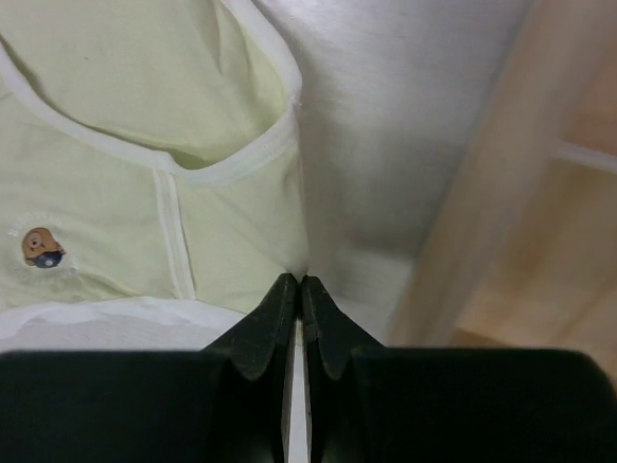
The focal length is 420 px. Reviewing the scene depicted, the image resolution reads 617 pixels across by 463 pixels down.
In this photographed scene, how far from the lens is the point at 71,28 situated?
14.9 cm

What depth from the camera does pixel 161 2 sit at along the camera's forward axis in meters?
0.14

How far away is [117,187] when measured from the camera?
0.578 feet

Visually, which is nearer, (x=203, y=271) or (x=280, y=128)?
(x=280, y=128)

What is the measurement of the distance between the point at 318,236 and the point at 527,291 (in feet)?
0.28

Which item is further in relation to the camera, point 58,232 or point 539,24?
point 58,232

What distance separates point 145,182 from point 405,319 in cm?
12.4

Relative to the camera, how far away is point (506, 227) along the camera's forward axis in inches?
5.98

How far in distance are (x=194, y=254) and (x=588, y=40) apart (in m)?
0.16

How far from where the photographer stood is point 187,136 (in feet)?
0.52

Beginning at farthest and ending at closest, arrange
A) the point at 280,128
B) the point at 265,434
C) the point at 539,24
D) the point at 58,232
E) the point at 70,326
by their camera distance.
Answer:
the point at 70,326 → the point at 58,232 → the point at 280,128 → the point at 539,24 → the point at 265,434

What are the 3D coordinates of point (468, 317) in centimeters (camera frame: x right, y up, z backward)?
(6.6, -3.5, -17.3)

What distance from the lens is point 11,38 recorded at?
155 mm

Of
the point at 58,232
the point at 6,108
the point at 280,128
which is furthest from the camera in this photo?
the point at 58,232

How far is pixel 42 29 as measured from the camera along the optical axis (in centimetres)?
15.1

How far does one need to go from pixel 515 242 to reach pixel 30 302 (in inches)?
9.41

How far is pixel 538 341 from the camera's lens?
6.77 inches

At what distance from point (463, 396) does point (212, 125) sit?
0.465 feet

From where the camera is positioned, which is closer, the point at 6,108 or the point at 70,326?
the point at 6,108

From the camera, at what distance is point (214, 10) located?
0.14 m

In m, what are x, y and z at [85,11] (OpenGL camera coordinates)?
(-0.080, 0.079, -0.145)

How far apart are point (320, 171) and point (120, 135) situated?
3.25 inches

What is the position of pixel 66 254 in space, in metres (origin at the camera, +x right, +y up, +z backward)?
(-0.118, -0.011, -0.200)
